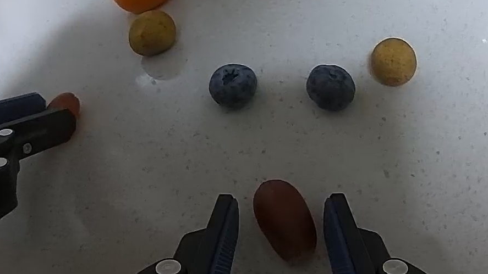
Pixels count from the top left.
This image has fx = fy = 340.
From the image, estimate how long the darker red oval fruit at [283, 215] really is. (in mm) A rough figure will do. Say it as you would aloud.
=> thirty-two millimetres
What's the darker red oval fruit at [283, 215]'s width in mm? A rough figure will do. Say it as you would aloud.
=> eighteen millimetres
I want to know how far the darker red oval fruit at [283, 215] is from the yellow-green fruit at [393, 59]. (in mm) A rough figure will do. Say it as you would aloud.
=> eighty-five millimetres
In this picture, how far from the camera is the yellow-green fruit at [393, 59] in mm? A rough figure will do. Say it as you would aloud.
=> one hundred forty-eight millimetres
